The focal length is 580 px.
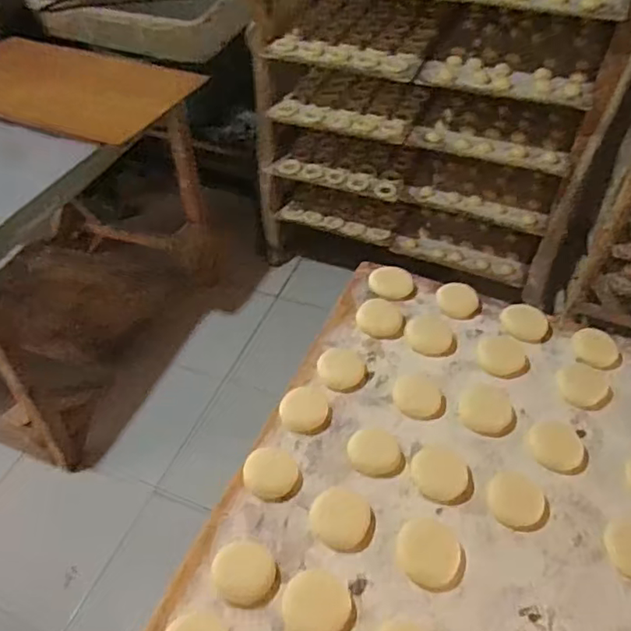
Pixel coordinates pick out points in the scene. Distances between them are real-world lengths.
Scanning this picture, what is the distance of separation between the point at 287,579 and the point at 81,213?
1971mm

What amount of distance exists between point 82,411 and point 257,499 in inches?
49.63

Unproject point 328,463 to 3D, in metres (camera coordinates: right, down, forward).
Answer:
(0.012, 0.138, 0.537)

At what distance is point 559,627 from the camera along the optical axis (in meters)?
0.440

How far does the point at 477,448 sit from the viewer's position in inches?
21.42

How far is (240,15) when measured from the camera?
1.737 meters

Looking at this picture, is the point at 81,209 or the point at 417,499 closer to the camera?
the point at 417,499

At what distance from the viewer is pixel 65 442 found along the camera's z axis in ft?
5.149

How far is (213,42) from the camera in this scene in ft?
5.887

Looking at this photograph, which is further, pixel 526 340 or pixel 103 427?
pixel 103 427

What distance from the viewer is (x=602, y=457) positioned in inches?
21.22

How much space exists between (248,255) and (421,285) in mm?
1795

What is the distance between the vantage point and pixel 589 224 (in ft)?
5.102

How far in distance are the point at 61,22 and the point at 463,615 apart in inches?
82.51

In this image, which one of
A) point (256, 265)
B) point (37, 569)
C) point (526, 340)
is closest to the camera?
point (526, 340)

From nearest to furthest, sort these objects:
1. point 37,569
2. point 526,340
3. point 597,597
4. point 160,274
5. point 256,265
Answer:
point 597,597 → point 526,340 → point 37,569 → point 160,274 → point 256,265

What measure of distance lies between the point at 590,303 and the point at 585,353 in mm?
1212

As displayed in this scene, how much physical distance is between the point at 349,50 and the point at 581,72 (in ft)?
1.916

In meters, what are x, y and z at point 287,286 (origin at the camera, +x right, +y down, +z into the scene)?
(-0.097, -0.102, 2.017)

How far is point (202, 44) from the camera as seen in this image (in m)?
1.816

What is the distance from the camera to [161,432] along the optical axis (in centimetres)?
172.7

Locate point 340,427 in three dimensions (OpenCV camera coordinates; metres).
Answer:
(0.024, 0.109, 0.564)

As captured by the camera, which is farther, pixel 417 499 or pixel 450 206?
pixel 450 206
